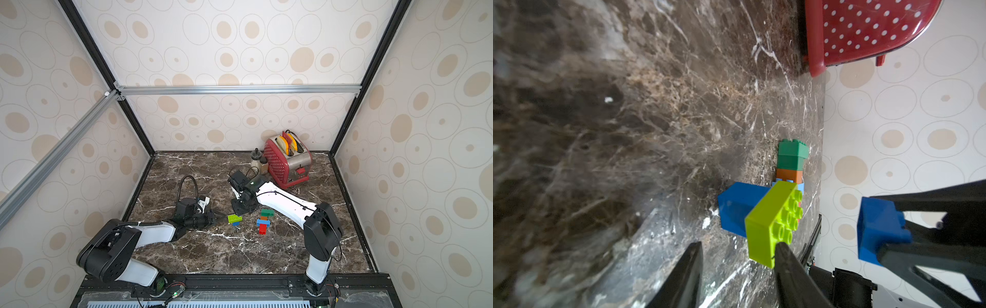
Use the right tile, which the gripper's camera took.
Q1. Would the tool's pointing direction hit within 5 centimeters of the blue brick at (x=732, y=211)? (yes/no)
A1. yes

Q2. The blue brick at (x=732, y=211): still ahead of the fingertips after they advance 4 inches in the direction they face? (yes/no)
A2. no

